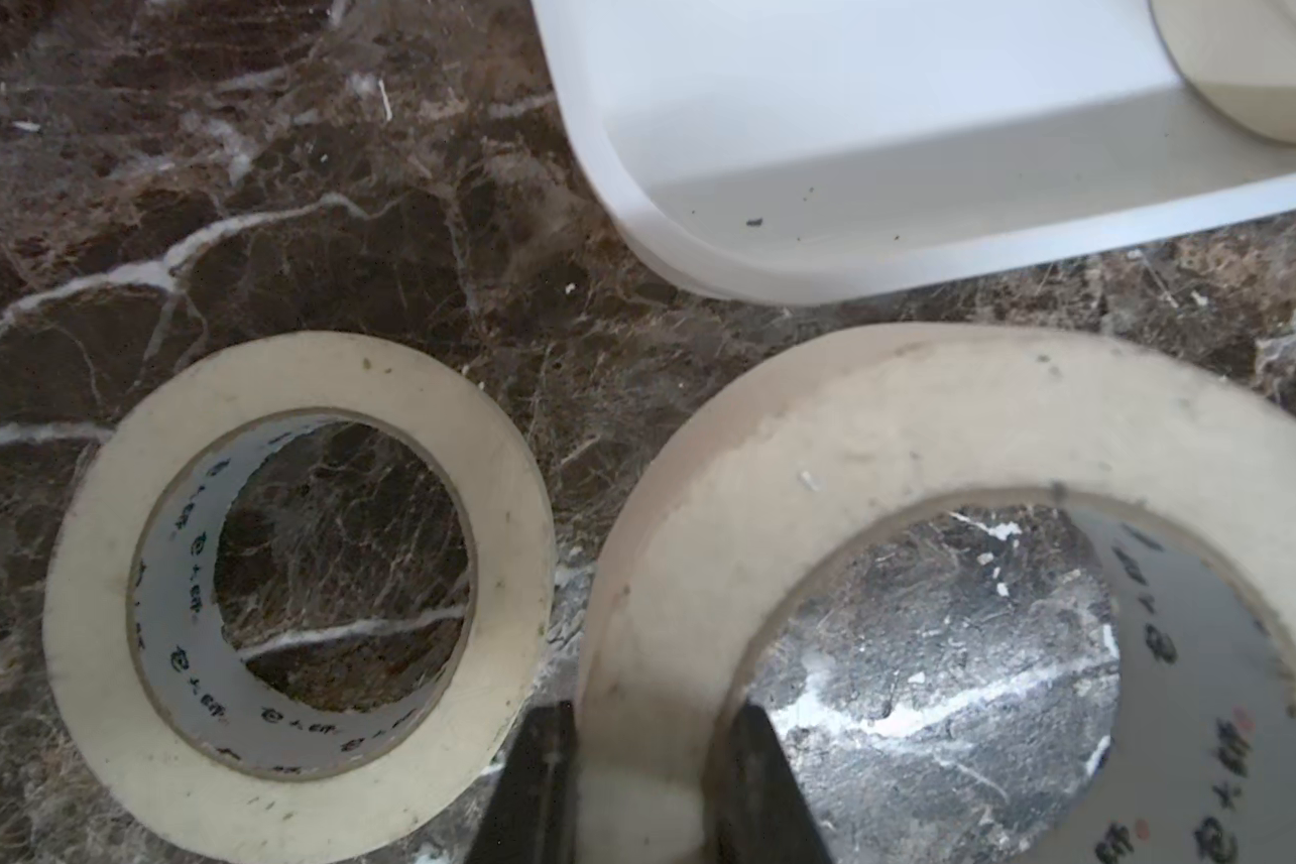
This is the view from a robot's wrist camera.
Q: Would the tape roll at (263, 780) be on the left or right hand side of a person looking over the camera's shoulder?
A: left
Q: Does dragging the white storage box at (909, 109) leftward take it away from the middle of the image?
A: no
